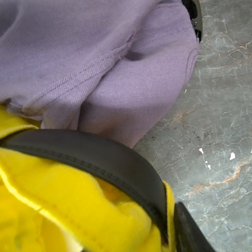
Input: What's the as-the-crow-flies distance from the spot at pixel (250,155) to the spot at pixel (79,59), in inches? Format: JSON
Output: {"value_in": 9.6}
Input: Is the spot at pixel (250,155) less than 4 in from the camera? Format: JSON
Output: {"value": false}
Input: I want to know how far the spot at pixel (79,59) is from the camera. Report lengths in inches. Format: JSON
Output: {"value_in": 5.1}
